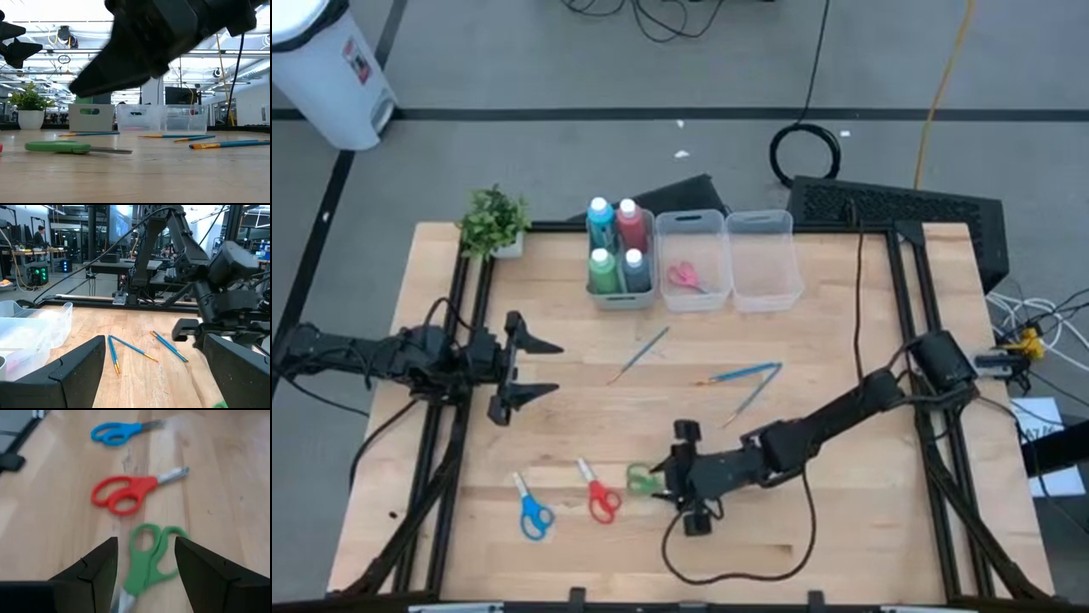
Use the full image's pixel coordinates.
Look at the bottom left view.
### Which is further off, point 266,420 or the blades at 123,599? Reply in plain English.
Between point 266,420 and the blades at 123,599, the object deeper in the scene is point 266,420.

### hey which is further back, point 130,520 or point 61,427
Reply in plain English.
Given point 130,520 and point 61,427, the farther one from the lens is point 61,427.

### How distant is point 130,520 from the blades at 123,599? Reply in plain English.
distance from the blades at 123,599 to point 130,520 is roughly 2.7 in

